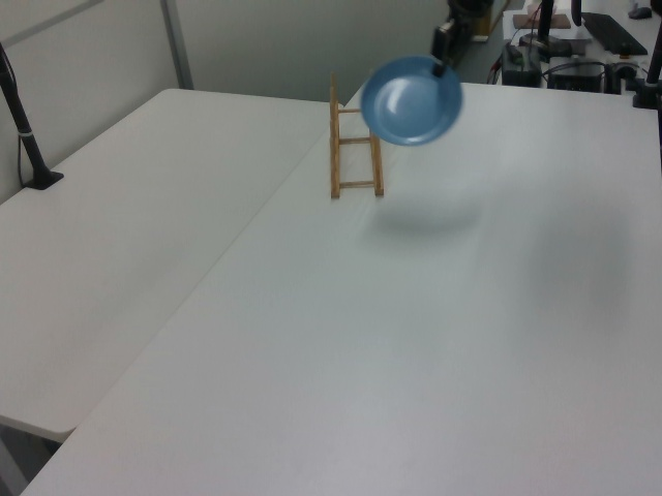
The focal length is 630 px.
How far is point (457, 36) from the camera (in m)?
1.177
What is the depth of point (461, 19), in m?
1.158
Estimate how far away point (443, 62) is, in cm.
122.0
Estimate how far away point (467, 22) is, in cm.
118.4
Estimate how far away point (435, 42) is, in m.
1.175
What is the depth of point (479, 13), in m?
1.143
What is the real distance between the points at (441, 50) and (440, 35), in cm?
3.3
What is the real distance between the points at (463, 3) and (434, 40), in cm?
8.1
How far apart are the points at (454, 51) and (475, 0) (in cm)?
11.4
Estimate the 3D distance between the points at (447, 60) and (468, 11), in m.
0.111
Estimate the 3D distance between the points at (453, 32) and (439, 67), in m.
0.078
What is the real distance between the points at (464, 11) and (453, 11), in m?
0.021
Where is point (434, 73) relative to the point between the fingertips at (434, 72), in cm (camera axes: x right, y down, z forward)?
-0.2, 0.5, -0.9
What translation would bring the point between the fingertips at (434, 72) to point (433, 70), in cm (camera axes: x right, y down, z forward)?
-0.5, 0.1, -1.7
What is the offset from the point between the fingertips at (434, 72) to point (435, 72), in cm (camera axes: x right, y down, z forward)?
-0.1, 0.5, -1.7
